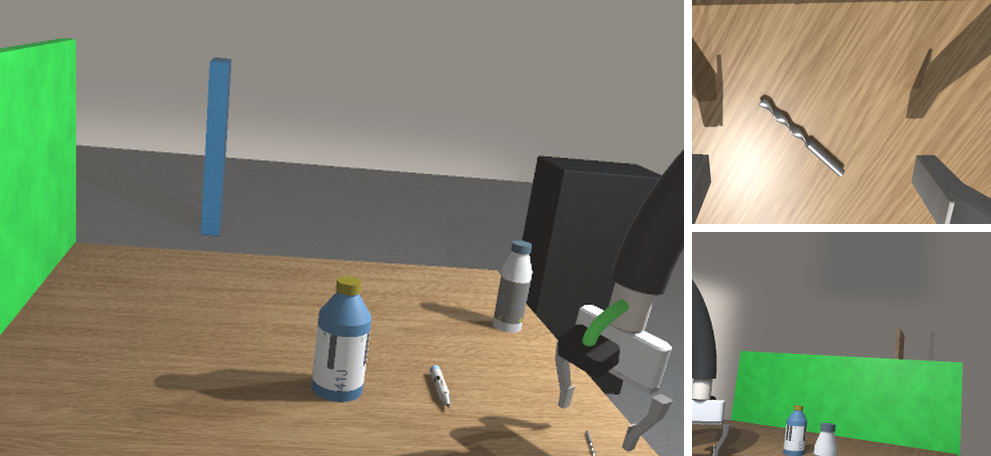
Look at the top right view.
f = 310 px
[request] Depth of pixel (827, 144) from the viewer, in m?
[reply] 0.151 meters.
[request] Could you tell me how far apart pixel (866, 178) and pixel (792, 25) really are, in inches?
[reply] 3.4 inches.
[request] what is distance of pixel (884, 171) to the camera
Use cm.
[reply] 16.4 centimeters.
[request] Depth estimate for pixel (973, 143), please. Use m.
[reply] 0.168 meters.
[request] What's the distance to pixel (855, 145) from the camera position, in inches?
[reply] 6.1 inches.
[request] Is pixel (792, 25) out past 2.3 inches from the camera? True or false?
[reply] True.
